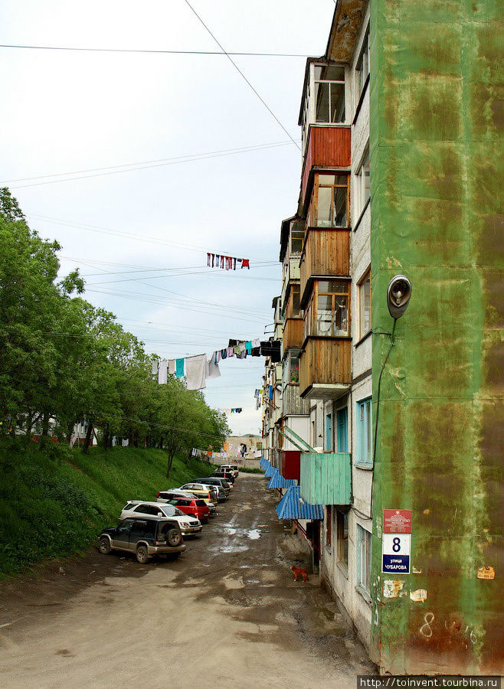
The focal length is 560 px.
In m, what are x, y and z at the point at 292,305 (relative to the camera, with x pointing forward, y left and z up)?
(25.50, -1.84, 1.77)

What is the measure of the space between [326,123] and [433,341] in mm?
7258

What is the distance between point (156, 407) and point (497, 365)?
42173mm

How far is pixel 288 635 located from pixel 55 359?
10.7 meters

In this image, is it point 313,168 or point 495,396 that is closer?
point 495,396

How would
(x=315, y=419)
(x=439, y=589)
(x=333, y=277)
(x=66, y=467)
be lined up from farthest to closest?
1. (x=66, y=467)
2. (x=315, y=419)
3. (x=333, y=277)
4. (x=439, y=589)

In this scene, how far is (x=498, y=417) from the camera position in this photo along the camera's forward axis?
34.6 ft

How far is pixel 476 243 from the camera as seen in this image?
36.0 feet

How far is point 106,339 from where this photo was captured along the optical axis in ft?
114

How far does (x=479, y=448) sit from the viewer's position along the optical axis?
10.5m

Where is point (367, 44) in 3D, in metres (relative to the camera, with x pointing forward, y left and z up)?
(13.33, -2.75, 7.16)

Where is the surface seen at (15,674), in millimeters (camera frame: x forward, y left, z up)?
(9617, 4071, -5694)

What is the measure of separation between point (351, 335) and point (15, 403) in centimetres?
998

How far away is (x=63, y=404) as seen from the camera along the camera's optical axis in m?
18.9

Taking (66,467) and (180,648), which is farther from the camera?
(66,467)

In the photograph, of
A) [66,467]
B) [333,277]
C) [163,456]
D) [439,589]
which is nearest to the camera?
[439,589]

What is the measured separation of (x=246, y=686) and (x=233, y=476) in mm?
62981

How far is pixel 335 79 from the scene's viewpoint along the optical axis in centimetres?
1570

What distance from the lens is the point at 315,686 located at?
31.2ft

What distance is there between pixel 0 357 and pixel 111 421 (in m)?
17.7

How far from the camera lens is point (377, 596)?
10.1 m

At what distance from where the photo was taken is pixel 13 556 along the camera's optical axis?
714 inches

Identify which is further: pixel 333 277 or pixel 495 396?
pixel 333 277
